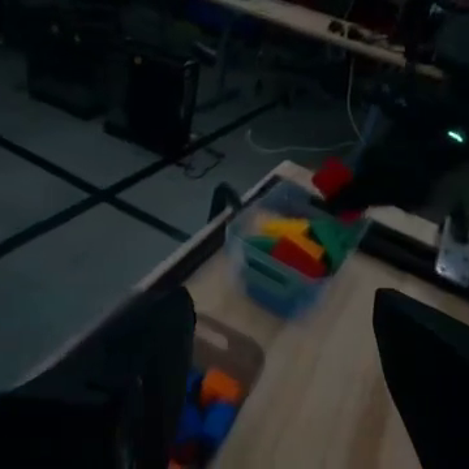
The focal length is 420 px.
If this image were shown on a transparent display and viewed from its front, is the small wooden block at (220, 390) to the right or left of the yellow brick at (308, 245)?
Left.

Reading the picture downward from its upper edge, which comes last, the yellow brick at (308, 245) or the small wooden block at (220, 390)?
The small wooden block.

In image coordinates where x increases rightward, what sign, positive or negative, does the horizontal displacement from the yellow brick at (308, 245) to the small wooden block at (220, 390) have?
Negative.

